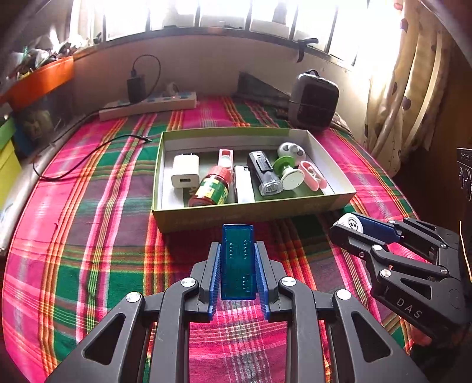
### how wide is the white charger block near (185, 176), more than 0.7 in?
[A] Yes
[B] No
[A] Yes

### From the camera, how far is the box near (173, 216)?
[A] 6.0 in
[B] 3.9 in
[A] 6.0 in

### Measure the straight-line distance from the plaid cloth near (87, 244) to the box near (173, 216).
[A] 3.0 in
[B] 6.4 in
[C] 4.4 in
[C] 4.4 in

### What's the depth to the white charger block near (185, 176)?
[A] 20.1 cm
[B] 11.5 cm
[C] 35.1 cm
[A] 20.1 cm

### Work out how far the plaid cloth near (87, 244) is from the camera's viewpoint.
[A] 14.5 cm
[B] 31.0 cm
[A] 14.5 cm

